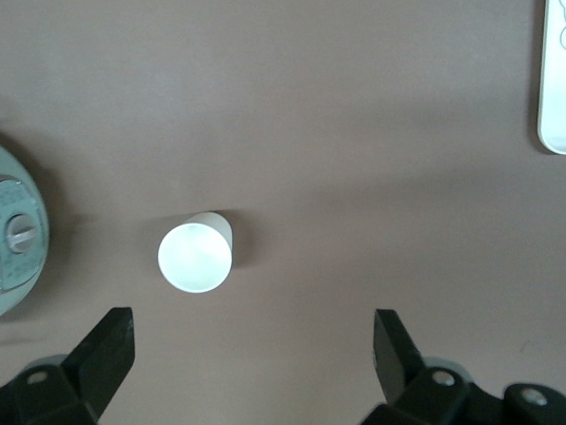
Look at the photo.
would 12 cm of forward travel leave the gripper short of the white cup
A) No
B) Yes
B
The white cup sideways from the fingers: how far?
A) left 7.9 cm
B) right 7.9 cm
A
